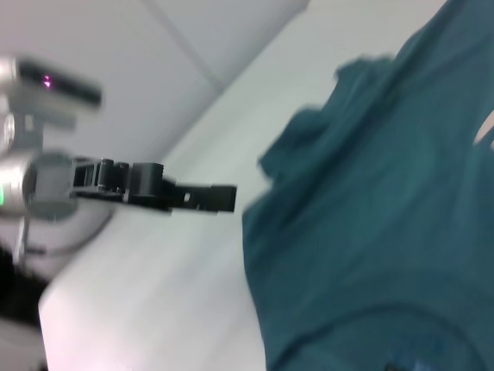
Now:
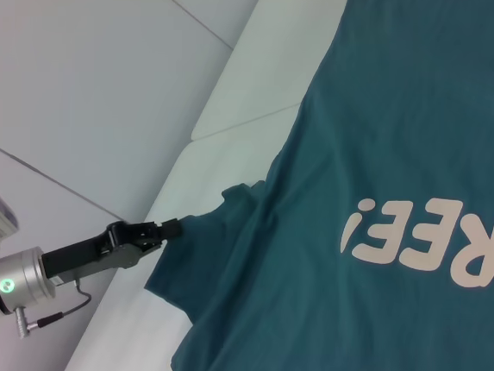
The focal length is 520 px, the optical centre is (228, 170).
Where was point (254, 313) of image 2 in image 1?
[348, 185]
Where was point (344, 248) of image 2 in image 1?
[480, 139]
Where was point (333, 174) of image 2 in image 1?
[487, 59]
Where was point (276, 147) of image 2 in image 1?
[414, 24]
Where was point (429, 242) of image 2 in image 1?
out of view
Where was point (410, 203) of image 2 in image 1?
out of view
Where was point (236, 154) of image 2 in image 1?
[361, 27]
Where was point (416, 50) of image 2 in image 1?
out of view
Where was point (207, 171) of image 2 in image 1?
[320, 42]
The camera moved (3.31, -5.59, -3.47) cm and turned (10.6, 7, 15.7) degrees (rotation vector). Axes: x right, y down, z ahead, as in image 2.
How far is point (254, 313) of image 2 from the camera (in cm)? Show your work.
Match in image 1: (348, 185)
Lens distortion: small
Without the rotation = (348, 185) rotated by (-10.6, -7, -15.7) degrees = (297, 256)
Shift in y = 256 - 313 = -57 px
Pixels from centre = 256 - 170 = 86 px
Depth = (focal length × move down - pixels from centre × move ahead) / shift = (520 × (-5.59) - 86 × (-3.47)) / (-57) = (-2906.8 - (-298.42)) / (-57) = -2608.38 / (-57) = 45.8 cm
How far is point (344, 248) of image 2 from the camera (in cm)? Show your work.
Match in image 1: (480, 139)
Lens distortion: small
Without the rotation = (480, 139) rotated by (-10.6, -7, -15.7) degrees = (401, 178)
Shift in y = 178 - 248 = -70 px
Pixels from centre = 178 - 170 = 8 px
Depth = (focal length × move down - pixels from centre × move ahead) / shift = (520 × (-5.59) - 8 × (-3.47)) / (-70) = (-2906.8 - (-27.76)) / (-70) = -2879.04 / (-70) = 41.1 cm
